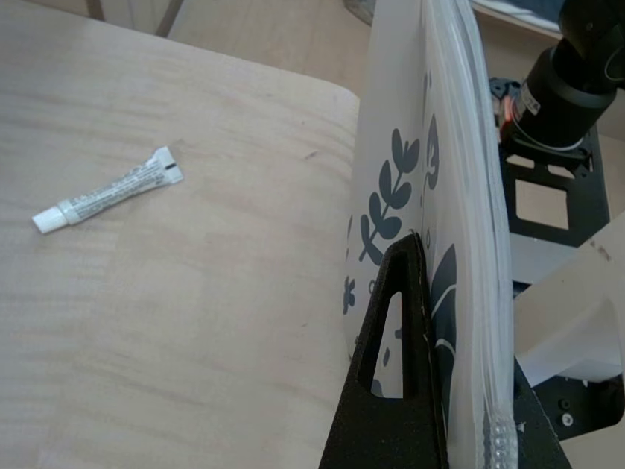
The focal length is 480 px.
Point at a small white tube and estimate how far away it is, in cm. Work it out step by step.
Pixel: (107, 191)
Opposite edges: (39, 230), (176, 161)
Span in pixels = √((176 - 39)² + (230 - 161)²) = 153 px
True span ≈ 7.6 cm
Distance = focal length × true span / span in pixels = 480 × 7.6 / 153 = 23.8 cm
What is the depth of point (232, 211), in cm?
27.7
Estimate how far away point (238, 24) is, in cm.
157.5
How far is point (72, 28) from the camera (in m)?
0.298
